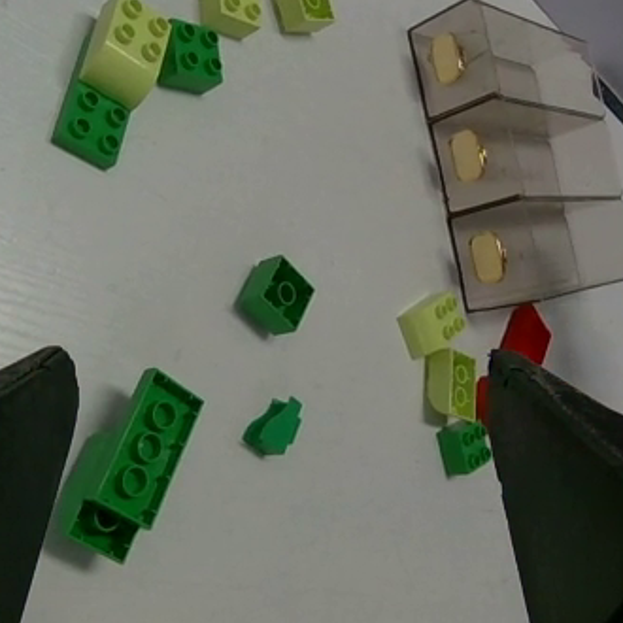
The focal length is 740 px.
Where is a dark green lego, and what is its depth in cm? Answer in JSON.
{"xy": [463, 440], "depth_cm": 52.1}
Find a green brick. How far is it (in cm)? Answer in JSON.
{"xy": [191, 68], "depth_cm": 40.1}
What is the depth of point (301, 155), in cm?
48.1
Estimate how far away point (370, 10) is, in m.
0.569
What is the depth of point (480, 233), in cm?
57.0
